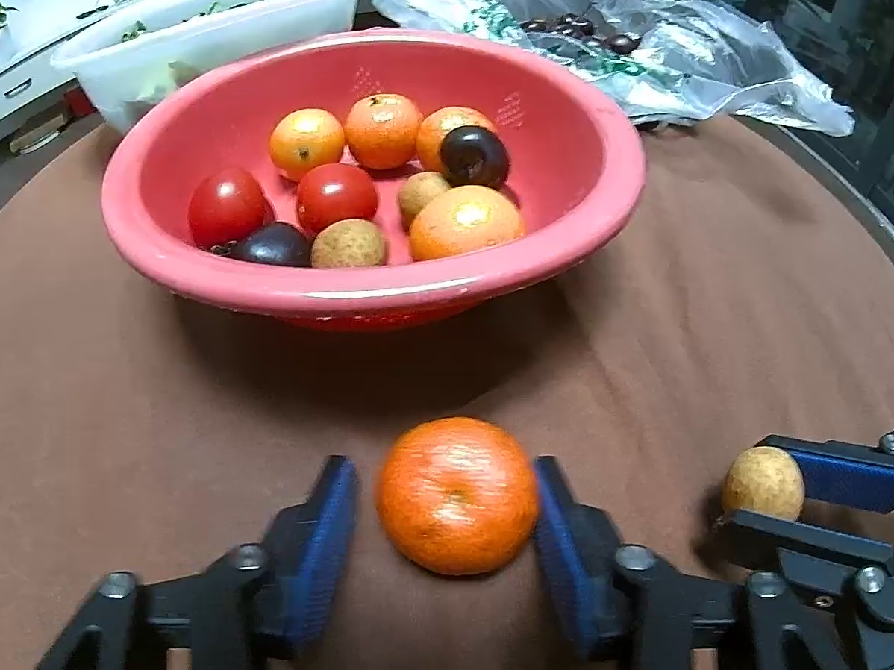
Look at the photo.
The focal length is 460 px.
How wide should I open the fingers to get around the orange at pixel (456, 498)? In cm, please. 4.2 cm
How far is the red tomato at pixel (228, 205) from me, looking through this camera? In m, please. 0.162 m
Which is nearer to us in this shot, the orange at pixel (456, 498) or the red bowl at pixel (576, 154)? the orange
